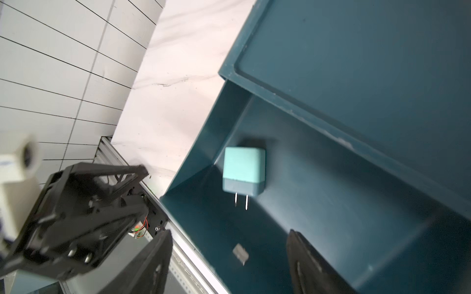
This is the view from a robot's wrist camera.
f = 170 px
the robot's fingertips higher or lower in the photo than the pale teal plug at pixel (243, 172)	lower
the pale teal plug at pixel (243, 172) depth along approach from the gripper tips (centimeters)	8
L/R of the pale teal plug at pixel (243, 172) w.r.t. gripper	right
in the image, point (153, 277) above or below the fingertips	below
